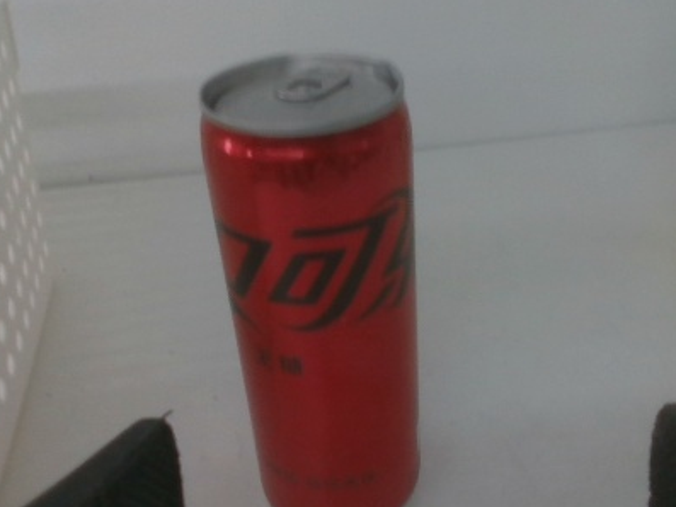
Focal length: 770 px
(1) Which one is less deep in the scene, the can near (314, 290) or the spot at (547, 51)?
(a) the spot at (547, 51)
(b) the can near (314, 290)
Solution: b
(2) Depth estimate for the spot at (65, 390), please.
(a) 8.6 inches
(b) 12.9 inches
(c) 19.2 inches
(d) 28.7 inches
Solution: b
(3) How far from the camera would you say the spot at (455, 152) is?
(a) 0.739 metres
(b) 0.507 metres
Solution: b
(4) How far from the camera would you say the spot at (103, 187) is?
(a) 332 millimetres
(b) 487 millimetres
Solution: b
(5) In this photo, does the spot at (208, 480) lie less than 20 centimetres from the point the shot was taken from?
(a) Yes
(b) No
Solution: b
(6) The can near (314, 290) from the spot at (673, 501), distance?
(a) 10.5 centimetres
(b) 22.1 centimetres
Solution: a
